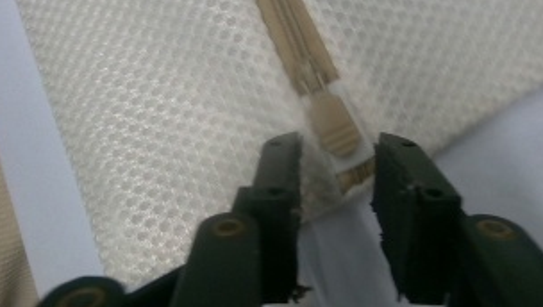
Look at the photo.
Which is closer to where the photo was taken from, the point at column 95, row 220 or the point at column 175, row 248?
The point at column 175, row 248
Estimate how far the point at column 95, row 220 lies from the point at column 452, row 272 in the physical scene. Report lengths in cm.
11 centimeters
What is the Euclidean distance between the point at column 499, row 104 and the point at column 158, row 245 (cm)?
11 centimeters
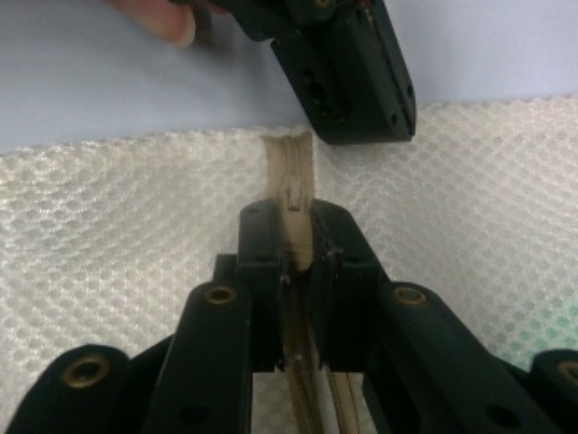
Which is closer to where the photo was taken from, the point at column 318, row 44 or the point at column 177, row 76?
The point at column 318, row 44
Estimate how far the point at column 363, row 132 lies from the point at column 177, row 76 in the physical scene. Report lengths in cm.
7 centimeters
What is the Euclidean distance between the point at column 329, row 100 and the point at column 326, row 411 (cm)?
7 centimeters
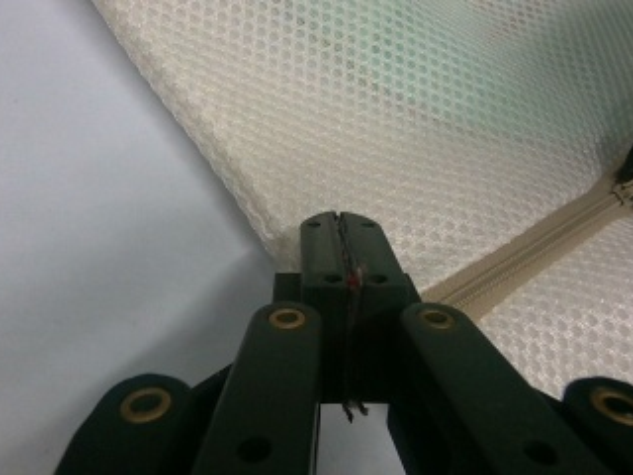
Which is closer to where the photo was taken from, the point at column 20, row 299 or the point at column 254, row 137?
The point at column 20, row 299
Estimate how far the point at column 254, row 137 lies from the point at column 20, row 299 in the physical scene. Report lengths in cm.
7 centimeters
What is the Euclidean distance between the point at column 542, row 24 and the point at column 325, row 274 (cm)?
17 centimeters
